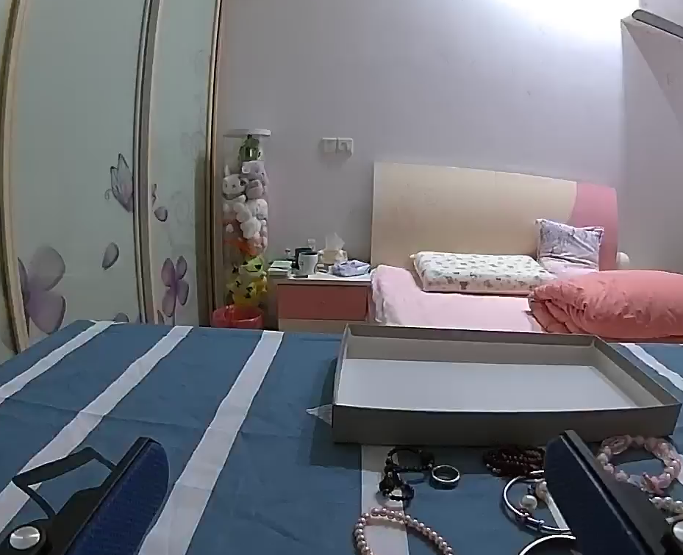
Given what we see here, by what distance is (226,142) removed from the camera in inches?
89.83

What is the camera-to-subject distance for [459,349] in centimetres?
52.1

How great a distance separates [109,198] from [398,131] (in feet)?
5.089

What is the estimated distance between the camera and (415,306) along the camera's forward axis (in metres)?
1.772

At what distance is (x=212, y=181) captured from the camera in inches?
92.54

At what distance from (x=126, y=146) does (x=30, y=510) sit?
1.472 m

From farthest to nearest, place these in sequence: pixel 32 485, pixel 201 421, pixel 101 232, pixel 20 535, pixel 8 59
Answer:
pixel 101 232, pixel 8 59, pixel 201 421, pixel 32 485, pixel 20 535

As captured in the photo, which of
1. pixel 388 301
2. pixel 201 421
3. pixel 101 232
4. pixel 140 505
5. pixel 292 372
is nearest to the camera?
pixel 140 505

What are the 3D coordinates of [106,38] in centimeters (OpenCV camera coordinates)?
(-75.1, -77.4, 116.3)

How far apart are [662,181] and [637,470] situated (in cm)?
288.2

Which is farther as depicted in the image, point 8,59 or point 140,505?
point 8,59

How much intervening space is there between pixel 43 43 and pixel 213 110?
1.476 m

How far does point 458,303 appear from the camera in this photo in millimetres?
1834

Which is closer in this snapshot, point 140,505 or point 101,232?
point 140,505

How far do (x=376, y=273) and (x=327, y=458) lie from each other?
197.5 centimetres

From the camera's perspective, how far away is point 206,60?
2.108 meters

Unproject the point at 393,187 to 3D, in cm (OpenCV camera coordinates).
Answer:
(27.1, -47.7, 234.7)

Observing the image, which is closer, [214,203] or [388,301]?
[388,301]

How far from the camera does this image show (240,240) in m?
2.280

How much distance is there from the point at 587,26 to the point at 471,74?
2.971 feet

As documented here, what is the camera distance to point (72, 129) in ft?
3.540

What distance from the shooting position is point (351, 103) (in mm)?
2321

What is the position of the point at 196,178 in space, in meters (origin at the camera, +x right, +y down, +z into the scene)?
(-0.725, -0.503, 2.163)
